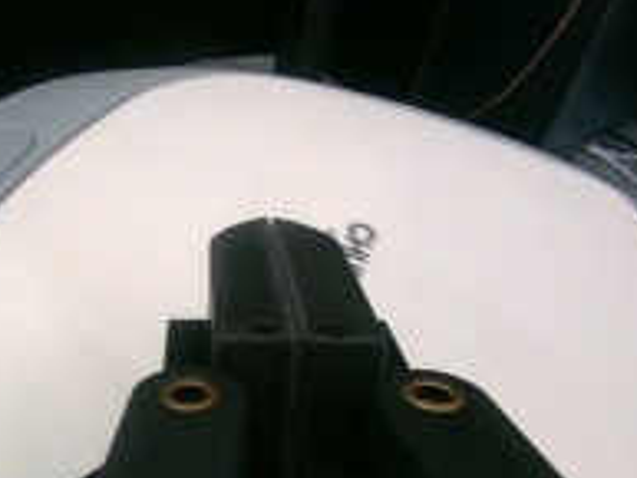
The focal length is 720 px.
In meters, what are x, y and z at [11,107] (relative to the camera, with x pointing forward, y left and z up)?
(0.189, 0.085, 0.037)

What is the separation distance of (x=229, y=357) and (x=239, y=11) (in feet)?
5.33

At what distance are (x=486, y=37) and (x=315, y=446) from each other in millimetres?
1602

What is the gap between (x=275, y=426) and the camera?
0.266 feet

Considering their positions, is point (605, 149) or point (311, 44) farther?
point (605, 149)

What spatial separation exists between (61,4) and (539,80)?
0.98 metres

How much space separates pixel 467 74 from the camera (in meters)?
1.65

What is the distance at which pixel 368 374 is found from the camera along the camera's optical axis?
8.0 centimetres

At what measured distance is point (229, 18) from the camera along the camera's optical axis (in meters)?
1.60

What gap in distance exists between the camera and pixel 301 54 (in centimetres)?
153.7

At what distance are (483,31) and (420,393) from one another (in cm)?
160.2

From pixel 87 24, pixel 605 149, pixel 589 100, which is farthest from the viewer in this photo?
pixel 605 149

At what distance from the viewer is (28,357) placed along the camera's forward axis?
131mm

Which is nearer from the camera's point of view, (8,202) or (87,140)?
(8,202)

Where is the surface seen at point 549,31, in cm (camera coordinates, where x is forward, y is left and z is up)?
(147.4, -43.3, 39.9)

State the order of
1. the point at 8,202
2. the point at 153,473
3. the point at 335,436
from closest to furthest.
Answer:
1. the point at 153,473
2. the point at 335,436
3. the point at 8,202

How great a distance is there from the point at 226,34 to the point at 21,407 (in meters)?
1.59

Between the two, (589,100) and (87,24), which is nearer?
(87,24)

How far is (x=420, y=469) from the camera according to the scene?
0.07 m

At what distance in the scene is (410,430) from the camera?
70 mm

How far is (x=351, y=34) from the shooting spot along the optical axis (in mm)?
1682

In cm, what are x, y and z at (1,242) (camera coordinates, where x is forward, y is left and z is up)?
(14.9, 7.0, -0.1)

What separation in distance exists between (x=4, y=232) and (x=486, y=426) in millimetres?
119
